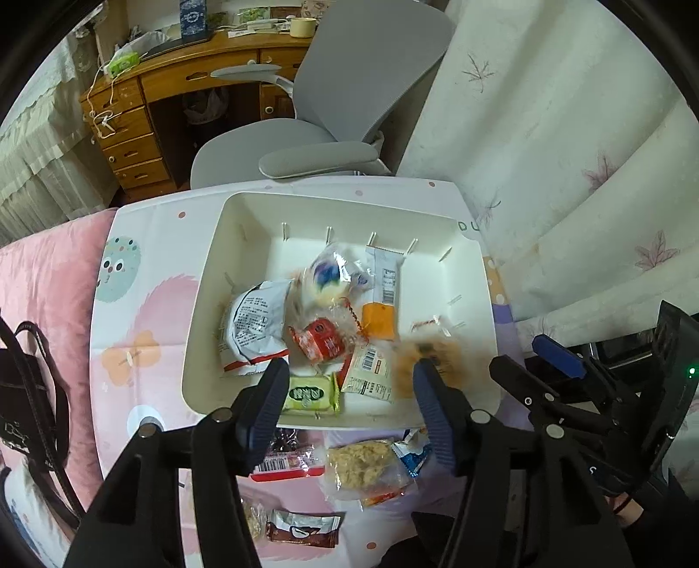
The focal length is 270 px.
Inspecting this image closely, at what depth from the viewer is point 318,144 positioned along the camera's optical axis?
0.43 m

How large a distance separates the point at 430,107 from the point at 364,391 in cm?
47.0

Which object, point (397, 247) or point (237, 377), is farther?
point (397, 247)

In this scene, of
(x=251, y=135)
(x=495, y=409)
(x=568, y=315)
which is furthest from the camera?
(x=251, y=135)

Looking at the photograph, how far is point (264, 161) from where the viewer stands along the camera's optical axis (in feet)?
1.27

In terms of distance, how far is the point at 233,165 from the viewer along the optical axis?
26.02 inches

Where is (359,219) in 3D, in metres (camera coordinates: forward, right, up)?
(0.329, 0.014, 0.097)

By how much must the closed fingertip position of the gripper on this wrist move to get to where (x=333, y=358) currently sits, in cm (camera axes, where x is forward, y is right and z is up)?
(15.5, -1.6, -3.1)

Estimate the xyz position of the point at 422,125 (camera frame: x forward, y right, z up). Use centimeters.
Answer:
(42.0, 14.0, 32.4)

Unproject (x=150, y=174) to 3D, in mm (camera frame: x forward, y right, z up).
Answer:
(982, -996, 613)

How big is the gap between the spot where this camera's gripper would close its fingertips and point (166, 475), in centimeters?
9.6

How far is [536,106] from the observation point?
248 millimetres

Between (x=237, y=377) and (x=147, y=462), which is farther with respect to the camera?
(x=237, y=377)

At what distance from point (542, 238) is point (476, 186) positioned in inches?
7.87

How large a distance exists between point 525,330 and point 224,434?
0.43 m

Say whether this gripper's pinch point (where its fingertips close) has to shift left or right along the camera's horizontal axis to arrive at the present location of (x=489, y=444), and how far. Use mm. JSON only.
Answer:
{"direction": "right", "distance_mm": 44}

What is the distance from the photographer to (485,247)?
43.1cm

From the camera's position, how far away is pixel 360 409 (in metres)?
0.29

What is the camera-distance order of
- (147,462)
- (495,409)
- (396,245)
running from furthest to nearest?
(396,245)
(495,409)
(147,462)

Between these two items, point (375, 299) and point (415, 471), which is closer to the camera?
point (415, 471)

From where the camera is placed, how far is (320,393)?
0.917ft

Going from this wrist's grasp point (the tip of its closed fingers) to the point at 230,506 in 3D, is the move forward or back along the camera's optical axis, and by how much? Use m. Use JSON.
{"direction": "back", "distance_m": 0.085}

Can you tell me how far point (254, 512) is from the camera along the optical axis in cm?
22.9

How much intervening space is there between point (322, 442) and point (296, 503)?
89mm

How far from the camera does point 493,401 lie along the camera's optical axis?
243mm

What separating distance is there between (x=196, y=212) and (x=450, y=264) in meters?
0.40

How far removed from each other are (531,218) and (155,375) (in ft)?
1.83
